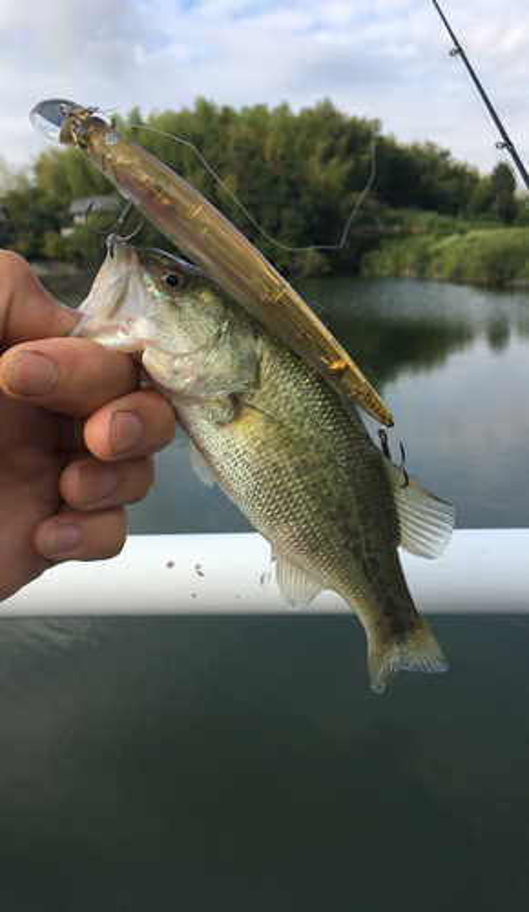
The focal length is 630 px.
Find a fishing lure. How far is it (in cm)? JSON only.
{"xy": [210, 245], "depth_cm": 15.6}
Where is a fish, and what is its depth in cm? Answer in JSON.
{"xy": [278, 447], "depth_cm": 19.7}
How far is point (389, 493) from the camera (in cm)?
21.3
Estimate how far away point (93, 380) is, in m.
0.187
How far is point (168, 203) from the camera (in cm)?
15.3
